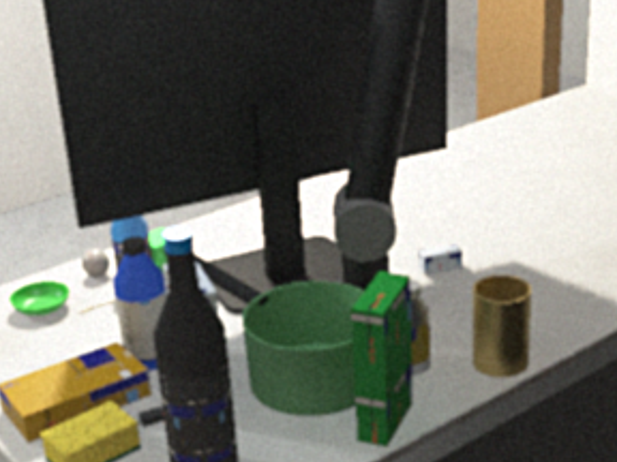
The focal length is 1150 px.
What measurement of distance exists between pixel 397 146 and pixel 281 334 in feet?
0.949

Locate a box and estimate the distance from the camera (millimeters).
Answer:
(440, 259), 1694 millimeters

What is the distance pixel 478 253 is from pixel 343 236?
12.72 inches

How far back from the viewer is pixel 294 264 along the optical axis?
5.544 ft

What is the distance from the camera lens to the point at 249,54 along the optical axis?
5.132 ft

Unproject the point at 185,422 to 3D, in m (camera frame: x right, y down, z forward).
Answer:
(-0.130, 0.203, 1.229)

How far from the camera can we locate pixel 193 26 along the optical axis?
1.518 metres

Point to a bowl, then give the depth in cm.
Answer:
(39, 298), 169.3 cm

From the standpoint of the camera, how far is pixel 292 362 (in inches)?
53.52

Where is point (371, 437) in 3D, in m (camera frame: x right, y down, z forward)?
(0.073, 0.239, 1.327)

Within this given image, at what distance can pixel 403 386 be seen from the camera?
135.4 cm

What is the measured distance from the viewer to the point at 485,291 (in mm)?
1462

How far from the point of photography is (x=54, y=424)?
138.8cm

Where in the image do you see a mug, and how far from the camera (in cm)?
(502, 326), 140.8 cm

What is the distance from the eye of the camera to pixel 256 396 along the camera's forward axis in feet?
4.694
